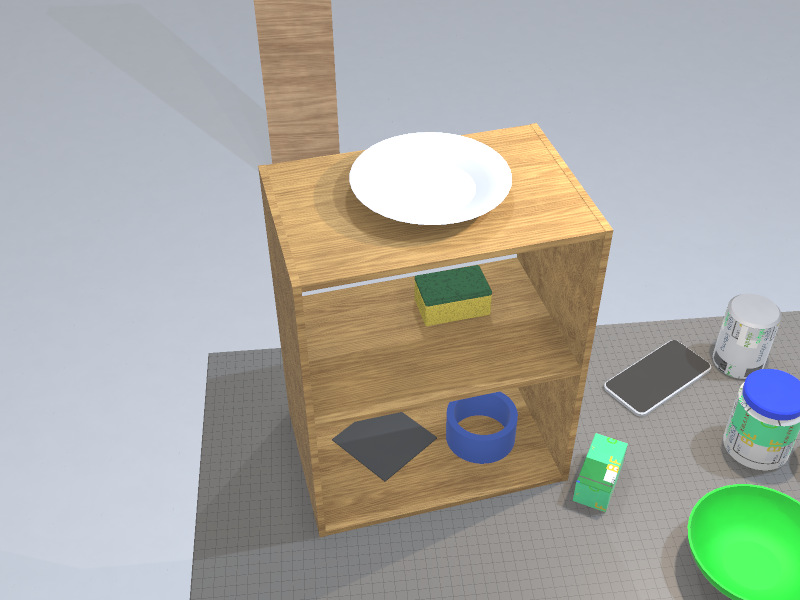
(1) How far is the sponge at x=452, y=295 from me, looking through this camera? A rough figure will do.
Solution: It's about 1.2m away.
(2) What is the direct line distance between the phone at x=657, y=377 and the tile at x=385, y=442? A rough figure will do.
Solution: Close to 0.4m.
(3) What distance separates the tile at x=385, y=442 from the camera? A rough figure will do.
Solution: I'd estimate 1.3m.
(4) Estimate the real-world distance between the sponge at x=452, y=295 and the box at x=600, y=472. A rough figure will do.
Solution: About 0.3m apart.
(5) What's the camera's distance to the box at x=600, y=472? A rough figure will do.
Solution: Approximately 1.2m.
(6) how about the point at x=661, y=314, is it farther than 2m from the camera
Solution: yes
